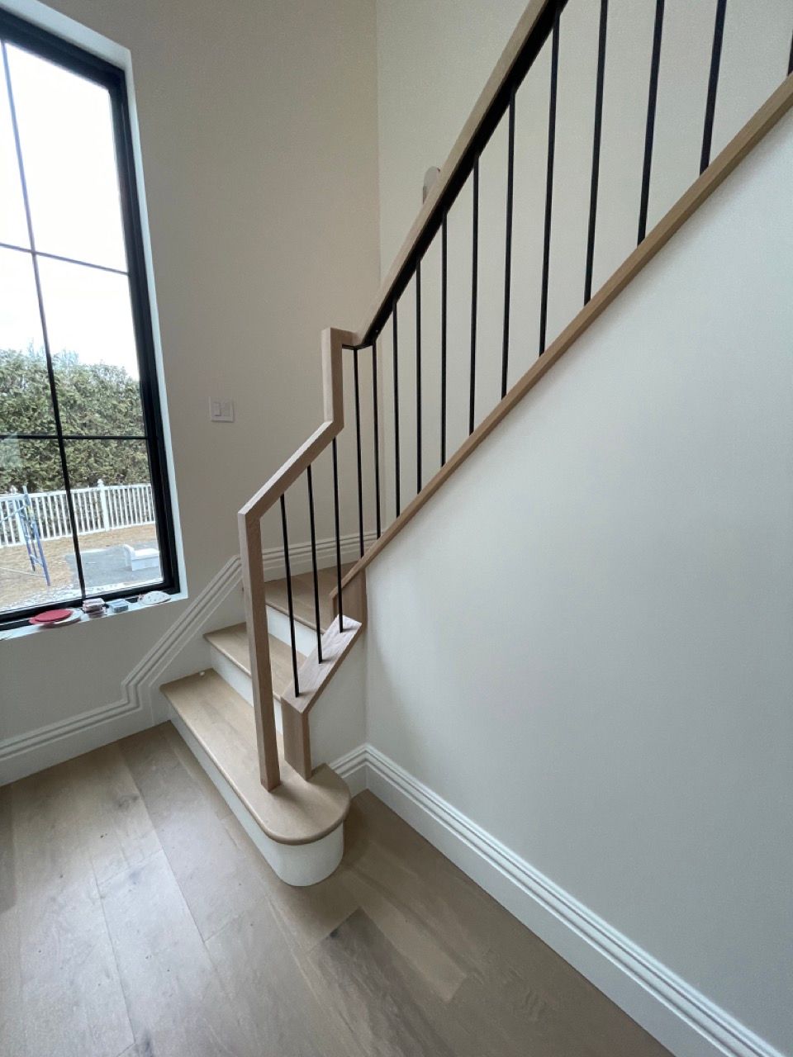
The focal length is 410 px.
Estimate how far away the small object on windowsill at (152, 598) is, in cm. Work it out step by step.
Edge pixels: (137, 601), (171, 596)
True size ≈ 16.6 cm
Apparent size = √((171 − 137)² + (601 − 596)²) = 34 px
Depth = focal length × true size ÷ apparent size = 410 × 16.6 ÷ 34 = 200.2 cm
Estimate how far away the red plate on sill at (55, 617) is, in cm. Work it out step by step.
Edge pixels: (30, 622), (74, 613)
True size ≈ 18.6 cm
Apparent size = √((74 − 30)² + (622 − 613)²) = 45 px
Depth = focal length × true size ÷ apparent size = 410 × 18.6 ÷ 45 = 169.5 cm
